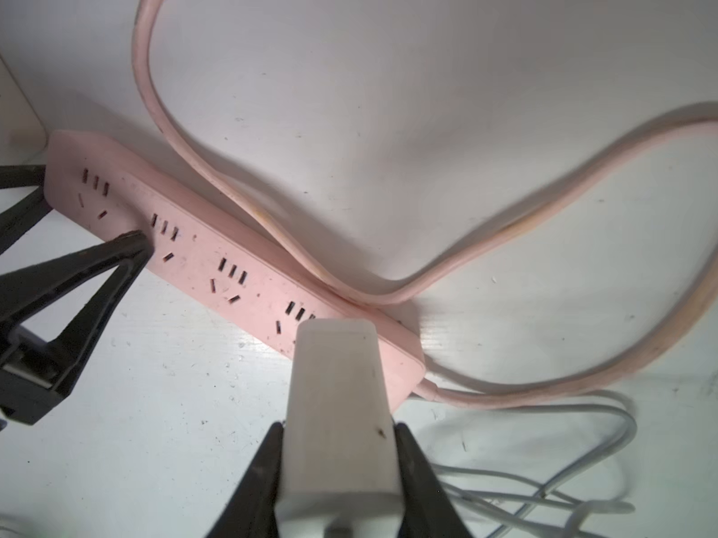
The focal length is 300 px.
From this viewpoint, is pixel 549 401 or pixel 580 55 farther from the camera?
pixel 549 401

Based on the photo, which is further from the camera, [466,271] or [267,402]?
[267,402]

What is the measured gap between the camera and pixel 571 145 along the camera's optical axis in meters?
0.146

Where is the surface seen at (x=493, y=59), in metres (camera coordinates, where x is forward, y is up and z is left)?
(0.138, 0.086, -0.059)

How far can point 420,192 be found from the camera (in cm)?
15.9

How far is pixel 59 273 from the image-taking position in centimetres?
11.6

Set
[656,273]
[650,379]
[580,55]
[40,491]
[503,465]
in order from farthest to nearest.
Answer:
1. [40,491]
2. [503,465]
3. [650,379]
4. [656,273]
5. [580,55]

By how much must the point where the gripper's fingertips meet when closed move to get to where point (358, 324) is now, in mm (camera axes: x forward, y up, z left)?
(15, 31, -6)

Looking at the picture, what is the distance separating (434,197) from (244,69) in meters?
0.114

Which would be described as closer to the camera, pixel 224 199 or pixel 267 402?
pixel 224 199

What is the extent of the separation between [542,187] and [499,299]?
5.8 cm

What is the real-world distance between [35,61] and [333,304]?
21.4 cm

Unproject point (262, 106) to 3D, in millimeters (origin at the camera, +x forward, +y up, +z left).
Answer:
(153, 79, 51)

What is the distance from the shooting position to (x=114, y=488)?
0.941ft

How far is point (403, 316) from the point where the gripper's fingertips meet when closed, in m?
0.098

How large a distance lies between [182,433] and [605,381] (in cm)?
30.4

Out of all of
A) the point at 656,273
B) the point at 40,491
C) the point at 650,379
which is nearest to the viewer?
the point at 656,273

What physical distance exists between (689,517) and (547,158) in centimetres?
23.9

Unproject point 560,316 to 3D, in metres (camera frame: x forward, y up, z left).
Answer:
(0.174, -0.024, -0.109)

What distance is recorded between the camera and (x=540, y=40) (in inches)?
5.27

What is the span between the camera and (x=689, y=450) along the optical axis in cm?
19.3

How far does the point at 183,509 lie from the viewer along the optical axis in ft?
0.930

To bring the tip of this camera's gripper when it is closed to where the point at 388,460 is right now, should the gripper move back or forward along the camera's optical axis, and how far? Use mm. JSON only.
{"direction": "back", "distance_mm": 21}

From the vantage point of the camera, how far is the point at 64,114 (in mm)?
165

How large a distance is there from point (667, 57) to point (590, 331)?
0.120 metres

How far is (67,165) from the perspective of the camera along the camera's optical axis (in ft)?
0.483

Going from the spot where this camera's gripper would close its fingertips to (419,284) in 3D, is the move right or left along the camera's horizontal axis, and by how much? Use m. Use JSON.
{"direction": "right", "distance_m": 0.040}
